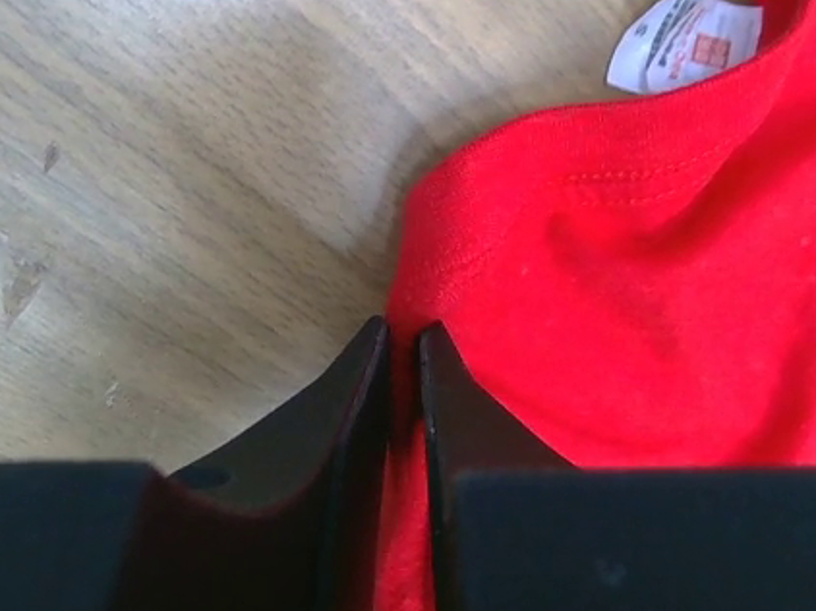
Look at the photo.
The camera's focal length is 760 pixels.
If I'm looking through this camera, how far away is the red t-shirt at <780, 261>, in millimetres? 175 mm.
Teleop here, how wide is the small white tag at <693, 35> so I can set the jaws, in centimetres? Looks like 1.8 cm.
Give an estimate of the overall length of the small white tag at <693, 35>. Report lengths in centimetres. I'd say 3.4 cm.
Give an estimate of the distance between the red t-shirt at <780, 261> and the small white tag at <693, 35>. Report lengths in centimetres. ~5.7 cm
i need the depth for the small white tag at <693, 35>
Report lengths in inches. 6.3 in from the camera.
